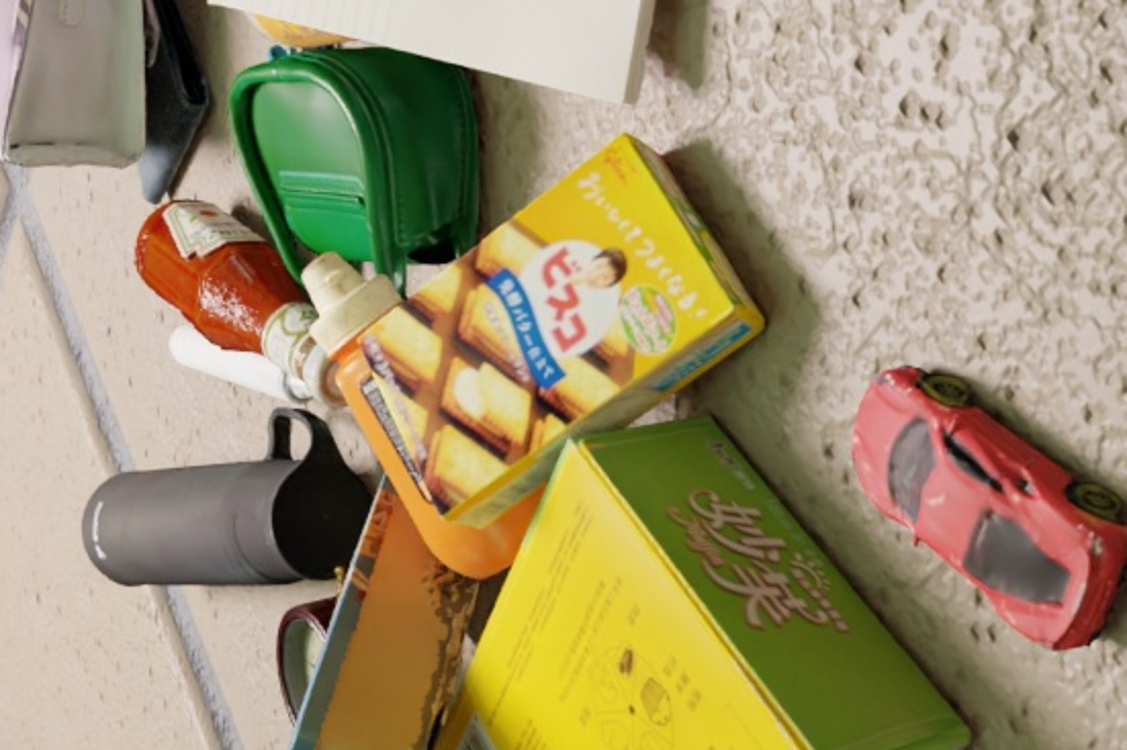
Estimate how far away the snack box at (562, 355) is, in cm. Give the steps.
Edge pixels: (391, 444), (703, 224)
Physical size across the view ≈ 14.4 cm
Apparent size = √((703 − 391)² + (444 − 224)²) = 382 px
Focal length ≈ 1880 px
Depth = focal length × physical size ÷ apparent size = 1880 × 14.4 ÷ 382 = 70.9 cm
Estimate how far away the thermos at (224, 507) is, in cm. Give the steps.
Edge pixels: (84, 505), (370, 498)
Physical size across the view ≈ 15.6 cm
Apparent size = √((370 − 84)² + (505 − 498)²) = 286 px
Depth = focal length × physical size ÷ apparent size = 1880 × 15.6 ÷ 286 = 102.5 cm
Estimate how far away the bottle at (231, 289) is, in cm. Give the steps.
Edge pixels: (201, 200), (289, 404)
Physical size across the view ≈ 11.4 cm
Apparent size = √((289 − 201)² + (404 − 200)²) = 222 px
Depth = focal length × physical size ÷ apparent size = 1880 × 11.4 ÷ 222 = 96.5 cm
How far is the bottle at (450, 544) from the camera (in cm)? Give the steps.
Edge pixels: (306, 267), (512, 563)
Physical size across the view ≈ 15.1 cm
Apparent size = √((512 − 306)² + (563 − 267)²) = 361 px
Depth = focal length × physical size ÷ apparent size = 1880 × 15.1 ÷ 361 = 78.6 cm
